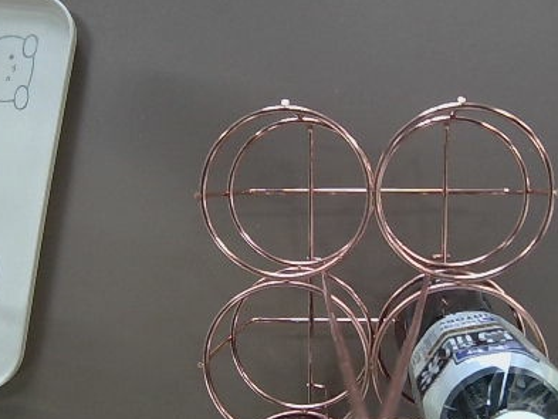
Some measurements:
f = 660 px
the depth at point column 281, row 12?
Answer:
Point column 281, row 12 sits about 19.5 inches away.
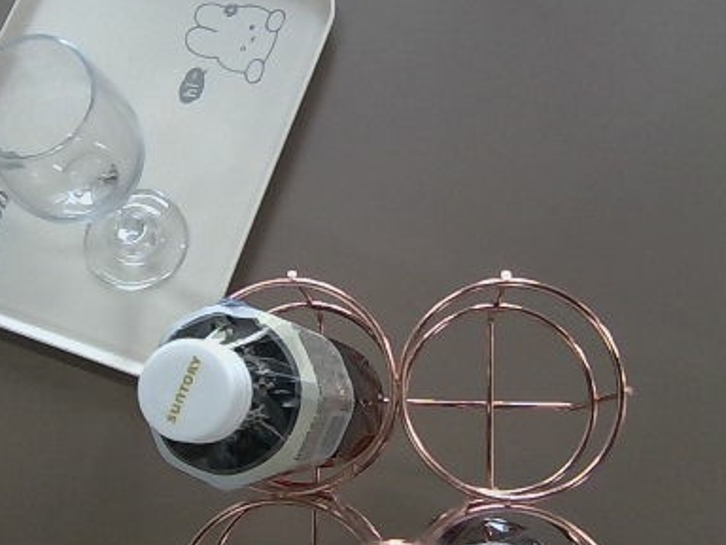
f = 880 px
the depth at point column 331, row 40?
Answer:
Point column 331, row 40 sits about 24.8 inches away.
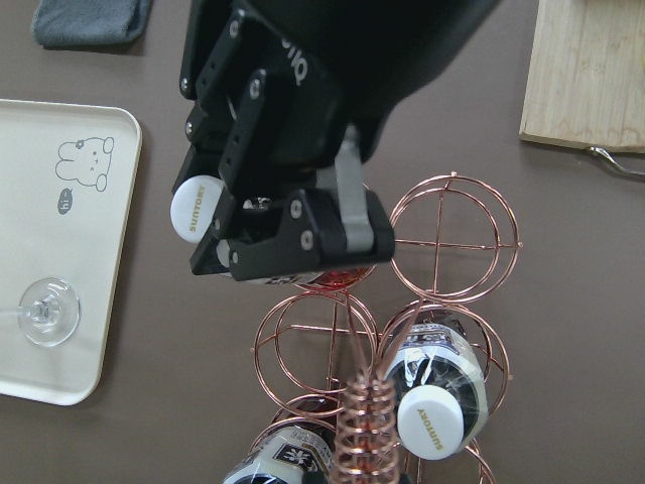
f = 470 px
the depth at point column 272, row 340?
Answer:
Point column 272, row 340 sits about 17.8 inches away.
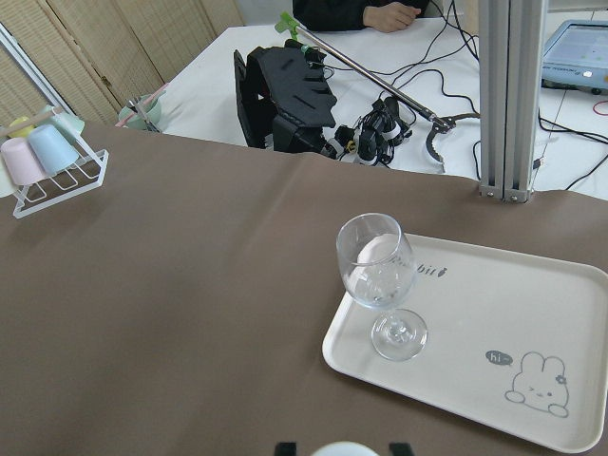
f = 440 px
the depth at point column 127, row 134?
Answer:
Point column 127, row 134 sits about 44.6 inches away.
